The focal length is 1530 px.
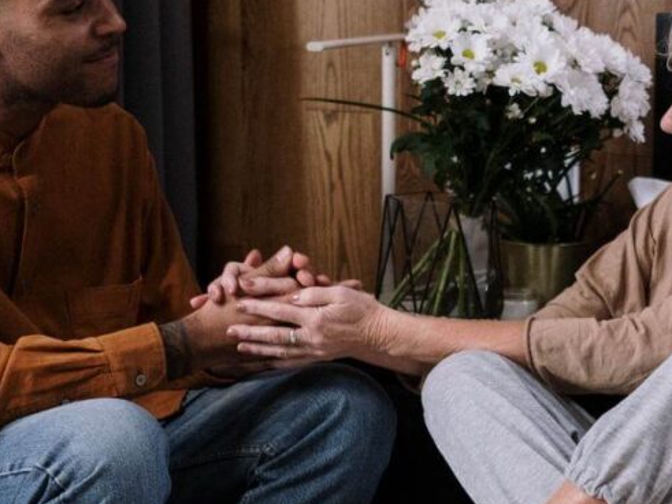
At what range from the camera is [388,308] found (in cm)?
209

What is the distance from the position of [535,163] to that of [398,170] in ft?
1.89

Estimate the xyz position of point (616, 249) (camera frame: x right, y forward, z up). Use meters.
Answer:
(0.39, 2.13, 0.00)

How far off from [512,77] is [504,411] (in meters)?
0.60

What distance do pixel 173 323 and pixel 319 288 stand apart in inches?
8.6

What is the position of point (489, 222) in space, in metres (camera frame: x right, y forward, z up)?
(0.23, 2.32, 0.04)

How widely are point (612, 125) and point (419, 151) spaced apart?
0.30 m

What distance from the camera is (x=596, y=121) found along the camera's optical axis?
231 centimetres

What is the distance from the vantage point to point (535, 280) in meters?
2.47

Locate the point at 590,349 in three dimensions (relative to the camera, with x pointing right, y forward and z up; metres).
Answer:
(0.32, 1.93, -0.12)

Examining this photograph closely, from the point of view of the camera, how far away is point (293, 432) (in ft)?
6.76

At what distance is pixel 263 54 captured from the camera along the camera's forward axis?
3059 millimetres

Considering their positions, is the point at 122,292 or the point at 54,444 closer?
the point at 54,444

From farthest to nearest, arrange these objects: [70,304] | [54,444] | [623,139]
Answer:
[623,139] → [70,304] → [54,444]

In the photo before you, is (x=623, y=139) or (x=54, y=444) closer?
(x=54, y=444)

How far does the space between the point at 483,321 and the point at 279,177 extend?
42.4 inches

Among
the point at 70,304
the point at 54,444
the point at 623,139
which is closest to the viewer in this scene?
the point at 54,444

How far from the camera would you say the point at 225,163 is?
3.14 m

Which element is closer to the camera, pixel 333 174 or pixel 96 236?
pixel 96 236

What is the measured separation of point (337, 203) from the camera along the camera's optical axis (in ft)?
9.92

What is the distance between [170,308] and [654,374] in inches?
33.6

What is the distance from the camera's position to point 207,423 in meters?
2.07

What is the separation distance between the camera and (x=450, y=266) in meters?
2.30
